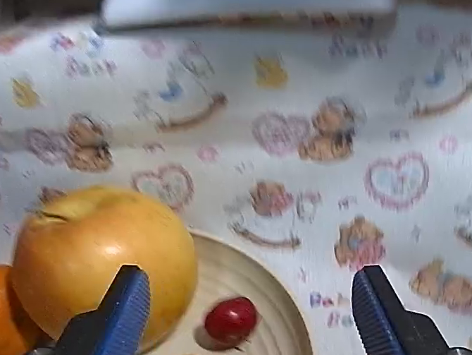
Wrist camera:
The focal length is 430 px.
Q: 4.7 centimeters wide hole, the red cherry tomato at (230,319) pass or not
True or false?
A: true
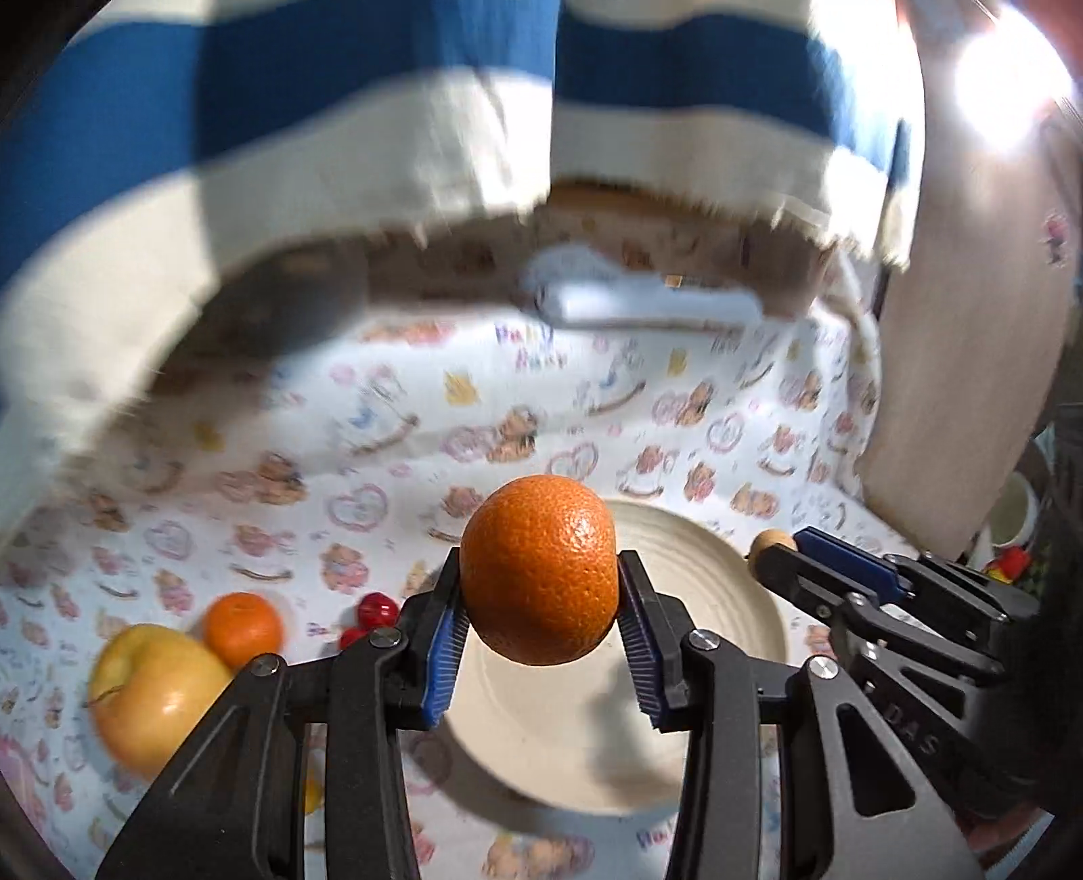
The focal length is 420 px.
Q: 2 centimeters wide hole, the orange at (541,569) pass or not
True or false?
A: false
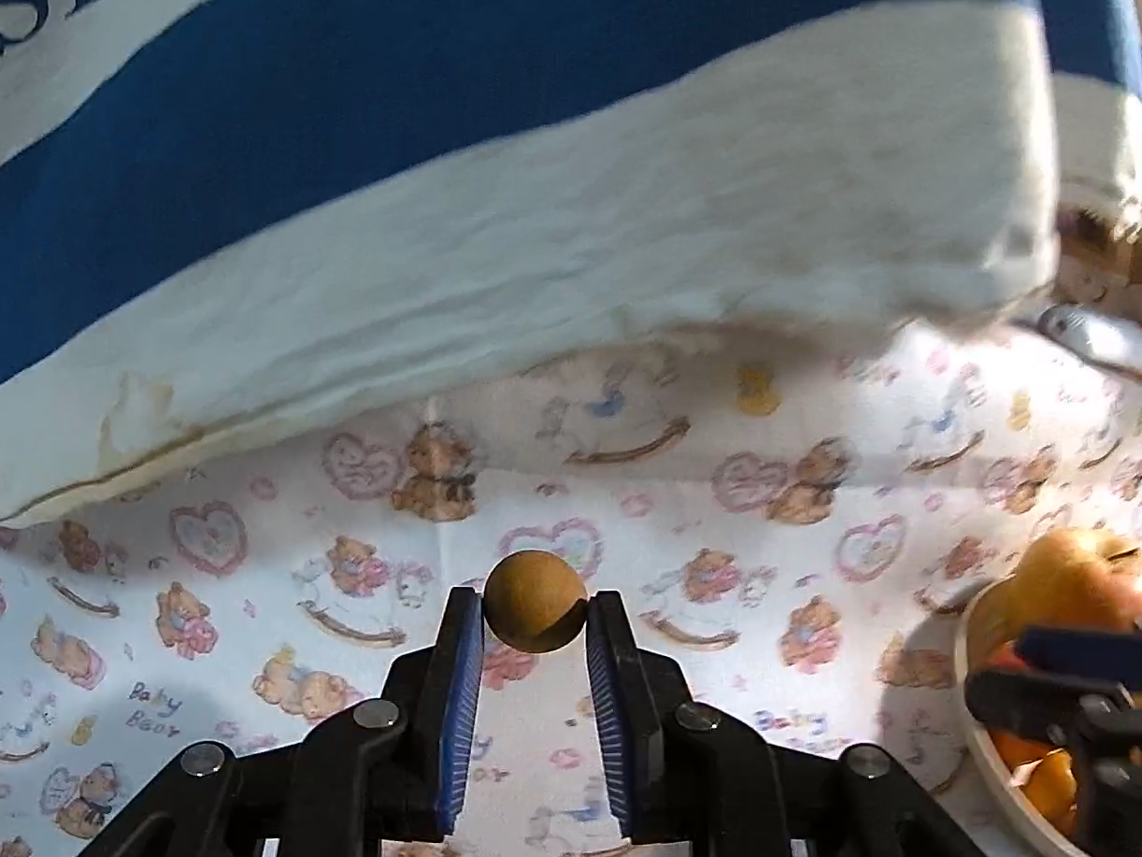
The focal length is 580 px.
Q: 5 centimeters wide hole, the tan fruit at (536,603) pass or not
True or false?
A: true
